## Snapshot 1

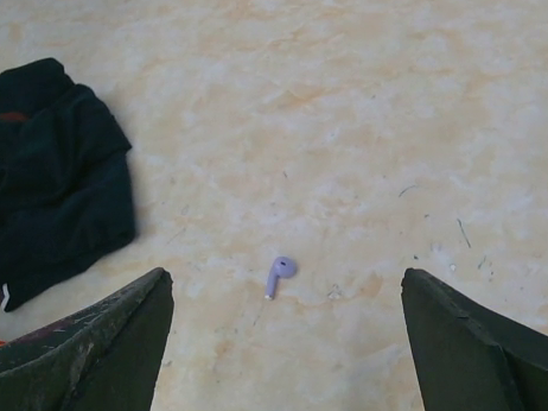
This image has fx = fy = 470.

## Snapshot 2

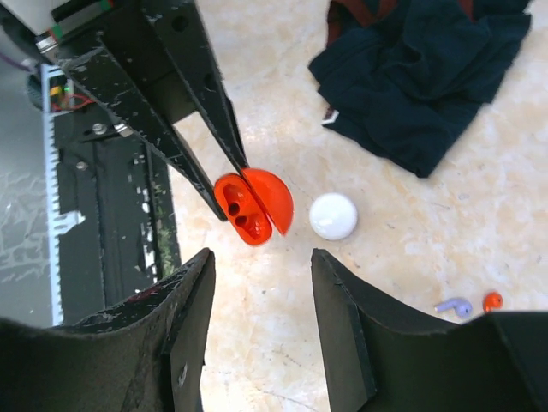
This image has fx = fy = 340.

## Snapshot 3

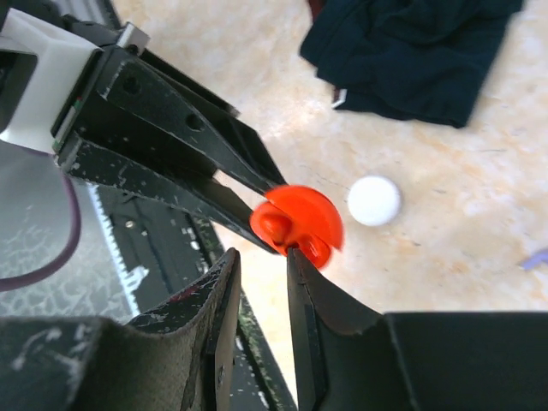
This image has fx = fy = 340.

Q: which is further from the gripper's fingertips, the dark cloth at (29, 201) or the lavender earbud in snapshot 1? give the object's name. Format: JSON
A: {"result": "dark cloth"}
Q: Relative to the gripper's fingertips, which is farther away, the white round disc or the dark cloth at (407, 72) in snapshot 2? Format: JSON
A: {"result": "dark cloth"}
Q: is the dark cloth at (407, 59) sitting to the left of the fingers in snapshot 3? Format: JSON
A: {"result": false}
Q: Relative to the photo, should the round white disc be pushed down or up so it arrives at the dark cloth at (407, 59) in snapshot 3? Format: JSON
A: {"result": "up"}
